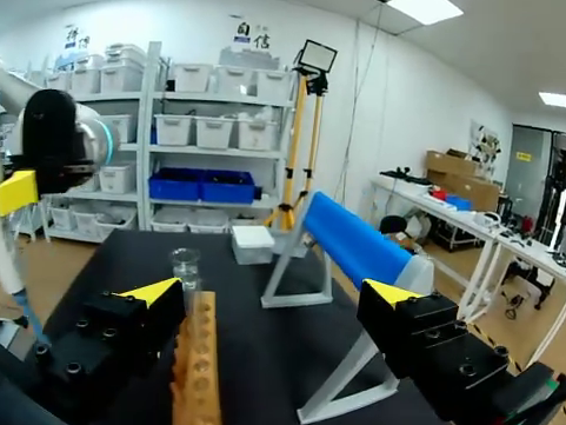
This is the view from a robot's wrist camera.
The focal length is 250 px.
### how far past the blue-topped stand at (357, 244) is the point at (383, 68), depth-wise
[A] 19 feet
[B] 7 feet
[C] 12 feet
B

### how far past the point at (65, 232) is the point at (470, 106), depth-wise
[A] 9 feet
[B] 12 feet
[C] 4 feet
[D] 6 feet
C

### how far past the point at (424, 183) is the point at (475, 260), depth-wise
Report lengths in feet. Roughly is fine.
1 foot

